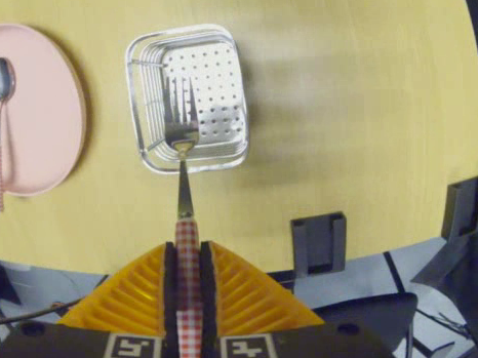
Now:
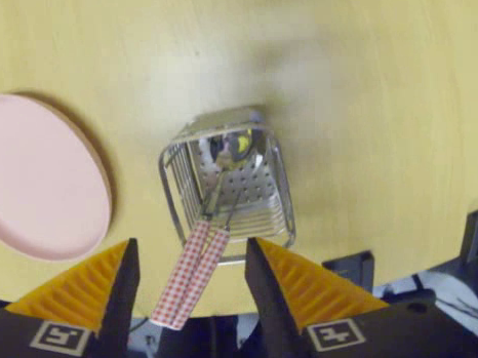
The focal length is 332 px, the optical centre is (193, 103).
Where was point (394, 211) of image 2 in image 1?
[366, 173]
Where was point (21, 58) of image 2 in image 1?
[25, 2]
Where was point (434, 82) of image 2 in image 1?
[407, 43]
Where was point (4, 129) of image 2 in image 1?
[1, 56]
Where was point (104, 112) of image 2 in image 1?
[91, 49]
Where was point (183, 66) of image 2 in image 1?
[167, 10]
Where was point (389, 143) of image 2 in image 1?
[360, 97]
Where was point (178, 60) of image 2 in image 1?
[164, 5]
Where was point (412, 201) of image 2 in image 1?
[386, 164]
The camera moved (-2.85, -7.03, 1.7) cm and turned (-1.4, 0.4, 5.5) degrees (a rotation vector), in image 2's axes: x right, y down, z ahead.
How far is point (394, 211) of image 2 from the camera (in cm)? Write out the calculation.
Match in image 1: (366, 173)
Lens distortion: too large to triangulate
Estimated depth ≈ 27.1 cm
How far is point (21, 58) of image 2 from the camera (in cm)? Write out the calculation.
Match in image 1: (25, 2)
Lens distortion: too large to triangulate
Estimated depth ≈ 31.4 cm
